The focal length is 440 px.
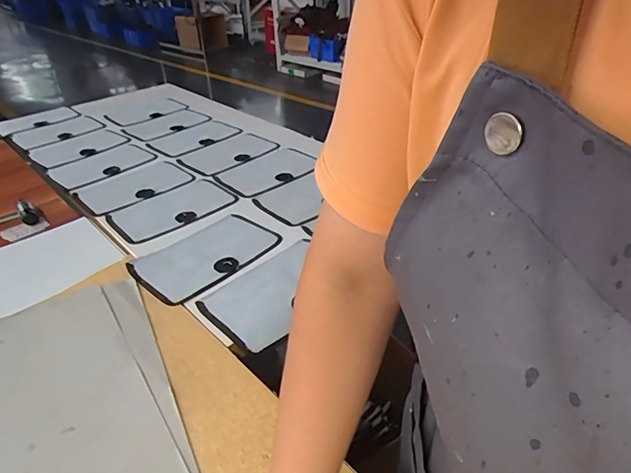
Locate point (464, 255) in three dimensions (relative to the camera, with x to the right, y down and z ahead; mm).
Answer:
(57, 7, 168)

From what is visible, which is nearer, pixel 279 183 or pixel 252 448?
pixel 252 448

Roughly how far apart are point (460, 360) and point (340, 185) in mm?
133

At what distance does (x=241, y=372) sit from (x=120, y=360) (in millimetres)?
158

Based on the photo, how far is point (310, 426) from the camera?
1.035ft

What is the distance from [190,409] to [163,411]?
0.03 metres

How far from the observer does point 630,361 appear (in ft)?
0.39

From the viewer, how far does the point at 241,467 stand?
16.75 inches

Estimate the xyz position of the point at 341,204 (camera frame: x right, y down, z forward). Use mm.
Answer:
(16, -19, 267)

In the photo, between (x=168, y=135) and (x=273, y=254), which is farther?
(x=168, y=135)

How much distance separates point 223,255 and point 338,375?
0.42 meters

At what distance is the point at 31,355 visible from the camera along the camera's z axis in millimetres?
537

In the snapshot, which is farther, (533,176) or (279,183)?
(279,183)

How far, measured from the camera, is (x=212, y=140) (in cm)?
107.2

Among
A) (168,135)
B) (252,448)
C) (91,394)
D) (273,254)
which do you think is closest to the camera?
(252,448)

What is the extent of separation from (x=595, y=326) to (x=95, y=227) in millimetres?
834

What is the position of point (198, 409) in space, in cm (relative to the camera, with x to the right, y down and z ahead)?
(-12.8, 18.9, 47.8)

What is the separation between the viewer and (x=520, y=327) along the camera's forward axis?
0.15 m

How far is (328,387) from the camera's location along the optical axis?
31.6 cm

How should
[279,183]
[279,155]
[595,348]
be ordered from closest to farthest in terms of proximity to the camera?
[595,348] → [279,183] → [279,155]

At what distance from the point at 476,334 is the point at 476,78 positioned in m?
0.09

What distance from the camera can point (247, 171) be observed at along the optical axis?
0.94 metres

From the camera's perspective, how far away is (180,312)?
1.970 ft
